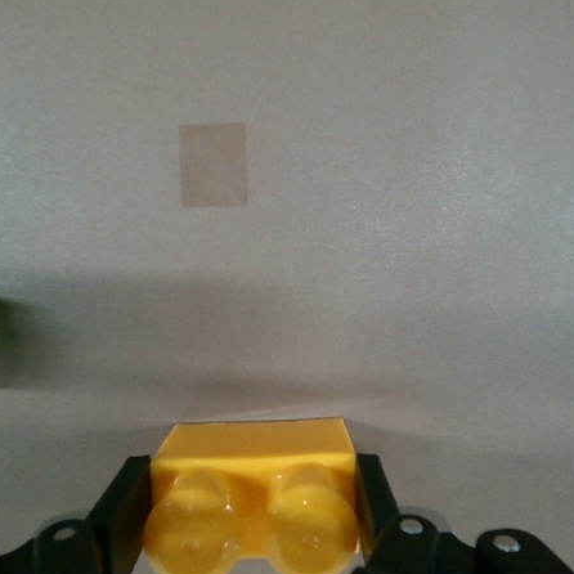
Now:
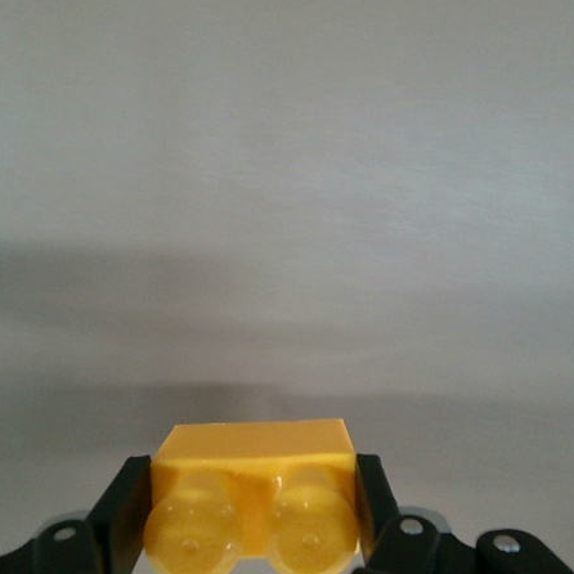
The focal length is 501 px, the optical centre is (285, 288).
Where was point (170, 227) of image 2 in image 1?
[477, 287]
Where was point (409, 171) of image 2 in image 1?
out of view
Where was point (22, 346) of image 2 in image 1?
hidden
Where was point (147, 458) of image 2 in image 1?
on the gripper
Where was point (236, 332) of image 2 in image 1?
[560, 426]
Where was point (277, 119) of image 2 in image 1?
out of view
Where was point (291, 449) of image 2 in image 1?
moved
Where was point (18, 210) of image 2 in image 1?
[283, 270]
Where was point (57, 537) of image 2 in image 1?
on the gripper
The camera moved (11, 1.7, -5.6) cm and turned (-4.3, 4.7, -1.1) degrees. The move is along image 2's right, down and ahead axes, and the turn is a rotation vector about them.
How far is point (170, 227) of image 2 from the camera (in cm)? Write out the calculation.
In image 1: (477, 287)
Lens distortion: small
With the camera's turn undone = (477, 287) rotated by (4.3, -4.7, 1.1) degrees = (432, 253)
Shift in x = 432 - 170 = 262 px
Pixels from centre = 432 - 285 = 147 px
Depth = (focal length * move right - pixels from centre * move ahead) / shift = (501 * 11 - 147 * (-5.6)) / 262 = (5511 - (-823.2)) / 262 = 6334.2 / 262 = 24.2 cm
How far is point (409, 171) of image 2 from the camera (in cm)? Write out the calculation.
In image 1: out of view, so can't triangulate
Depth ≈ 24.9 cm
